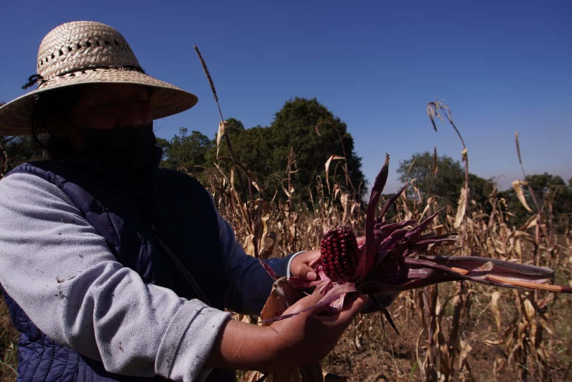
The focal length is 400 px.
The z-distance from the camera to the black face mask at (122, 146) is 76 cm.
